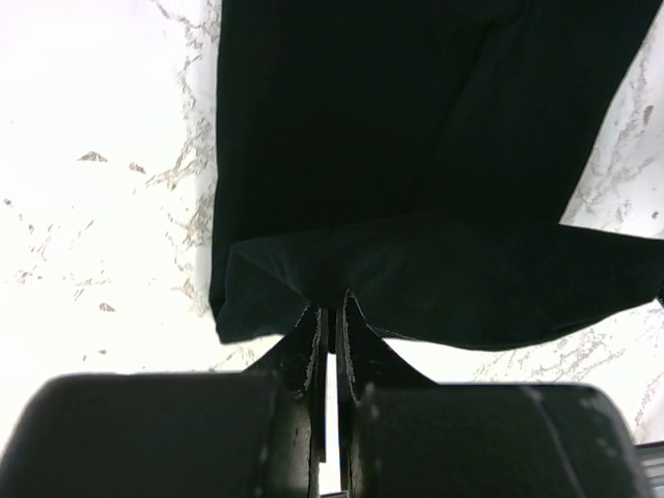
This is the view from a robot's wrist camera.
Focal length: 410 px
Question: What is the depth value of the rounded matte housing at <156, 436>, in centimeters? Digits only.
Answer: 3.1

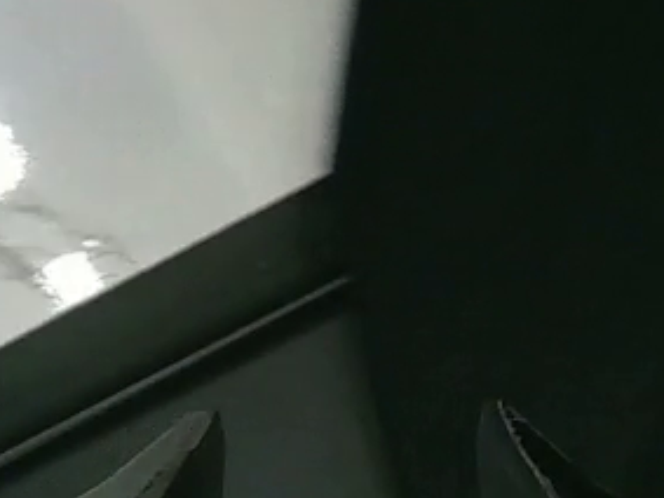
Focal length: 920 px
Question: What is the depth value of the spot at <34, 400>, in centimeters? Digits only.
Answer: 25.5

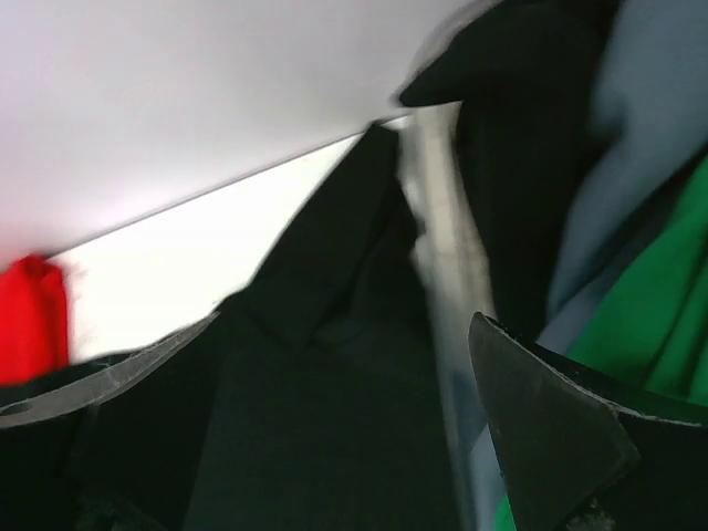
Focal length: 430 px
Question: What is the depth value of the black cloth at <322, 444>, in centimeters? Digits only.
Answer: 31.9

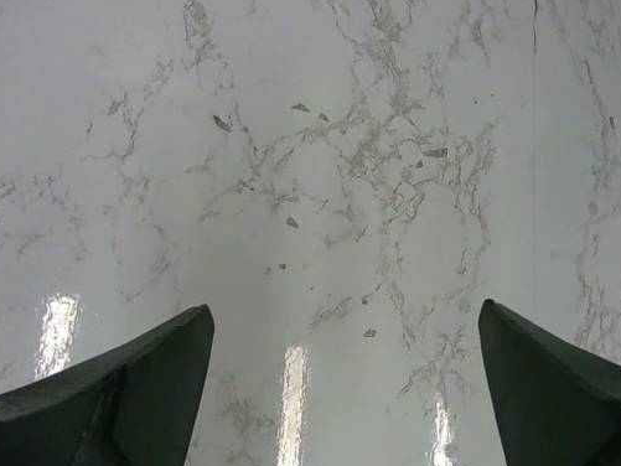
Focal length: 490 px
Question: What is the depth value of the spot at <320, 177>, in centimeters? Digits only.
Answer: 38.0

